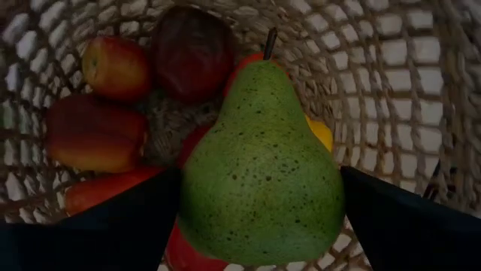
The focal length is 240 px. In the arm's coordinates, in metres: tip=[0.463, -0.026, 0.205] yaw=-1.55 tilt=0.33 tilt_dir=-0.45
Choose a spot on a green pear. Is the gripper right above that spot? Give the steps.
Green pear: at (258, 169)
Going straight down, the gripper lands at: (264, 180)
Offset right in the image: about -0.008 m
Offset up in the image: about 0.009 m
Image right, in the arm's axes = (cos(yaw), sin(yaw)) = (cos(-1.55), sin(-1.55)) = (0.021, -1.000)
Image up, in the arm's axes = (-sin(yaw), cos(yaw)) = (1.000, 0.021)
Move = offset right * image right + offset up * image up = -0.008 * (0.021, -1.000) + 0.009 * (1.000, 0.021) = (0.009, 0.008) m
New position = tip + move = (0.463, -0.026) + (0.009, 0.008) = (0.472, -0.018) m
Distance to move = sqrt(0.009^2 + 0.008^2) = 0.012 m
Lined up (within 0.02 m)? 0.012 < 0.02, so yes
